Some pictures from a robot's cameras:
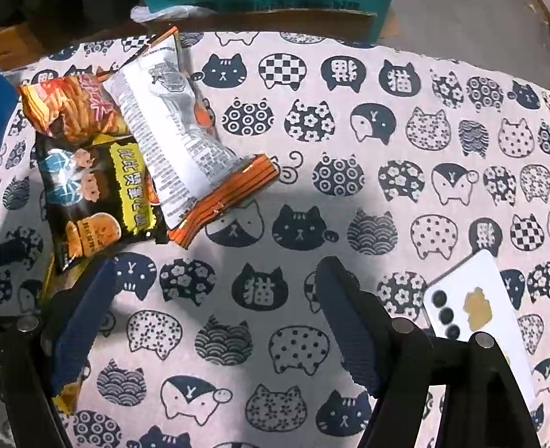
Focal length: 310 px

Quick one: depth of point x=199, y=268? The camera is 225 mm from point x=199, y=268.
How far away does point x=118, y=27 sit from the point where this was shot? The depth is 354 mm.
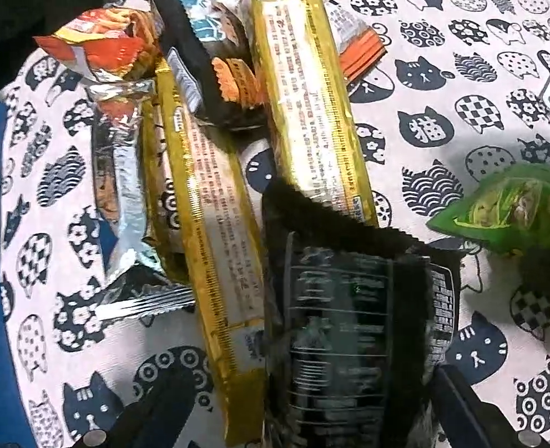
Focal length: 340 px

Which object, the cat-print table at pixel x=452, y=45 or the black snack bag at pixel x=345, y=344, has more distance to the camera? The cat-print table is farther.
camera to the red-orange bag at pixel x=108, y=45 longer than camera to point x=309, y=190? Yes.
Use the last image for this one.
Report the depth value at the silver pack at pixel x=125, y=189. Around 153 mm.
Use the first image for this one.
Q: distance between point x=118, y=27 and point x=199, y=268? It comes to 382 mm.
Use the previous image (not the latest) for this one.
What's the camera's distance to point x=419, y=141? Maybe 241 mm.
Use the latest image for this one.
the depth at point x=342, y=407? I'd say 82 mm.
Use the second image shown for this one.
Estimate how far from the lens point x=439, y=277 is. I'd say 97 mm.
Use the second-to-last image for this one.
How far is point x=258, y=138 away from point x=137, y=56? Close to 118 mm.
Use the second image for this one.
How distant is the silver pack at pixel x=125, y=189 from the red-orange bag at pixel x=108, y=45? Close to 87 mm.
